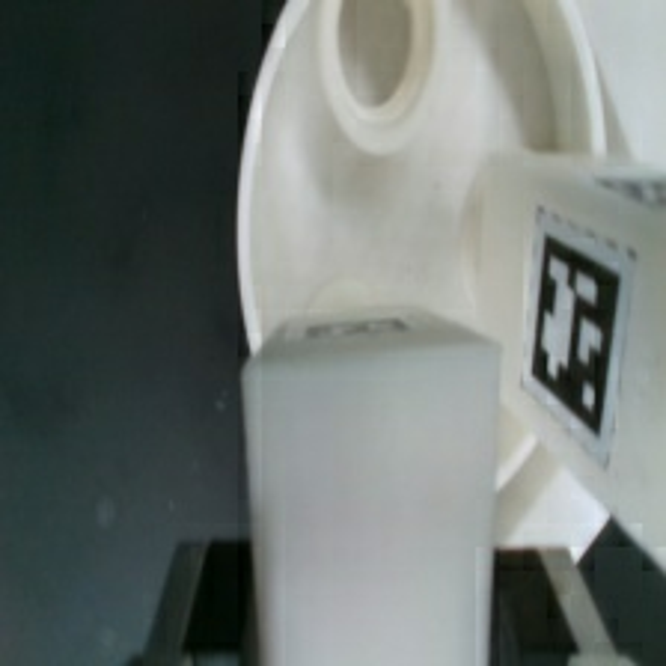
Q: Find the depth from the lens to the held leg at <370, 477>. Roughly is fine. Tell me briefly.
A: 0.07 m from the camera.
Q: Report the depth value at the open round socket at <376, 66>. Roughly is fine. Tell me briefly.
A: 0.14 m or so.
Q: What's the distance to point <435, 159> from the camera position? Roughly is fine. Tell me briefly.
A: Looks like 0.14 m.
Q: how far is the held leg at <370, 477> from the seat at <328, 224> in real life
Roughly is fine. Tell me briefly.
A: Straight line: 0.08 m.
